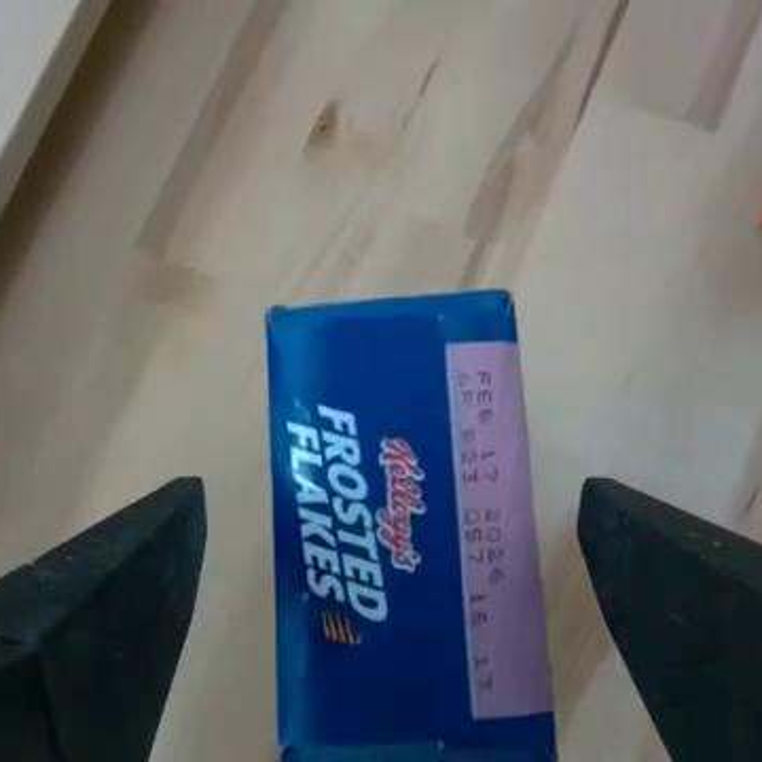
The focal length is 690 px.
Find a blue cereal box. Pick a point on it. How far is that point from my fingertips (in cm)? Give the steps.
Where the fingertips would meet: pixel (395, 507), depth ≈ 11.0 cm
Blue cereal box: pixel (407, 585), depth ≈ 9.8 cm
Ahead = object depth − fingertip depth = 9.8 − 11.0 = -1.2 cm
Right of the fingertips ≈ 0.1 cm
Down from the fingertips ≈ 0.9 cm
Total distance = √(ahead² + right² + down²) = √((-1.2)² + 0.1² + 0.9²) = 1.5 cm
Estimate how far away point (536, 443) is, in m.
0.220
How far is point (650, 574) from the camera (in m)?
0.086
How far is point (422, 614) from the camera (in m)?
0.098
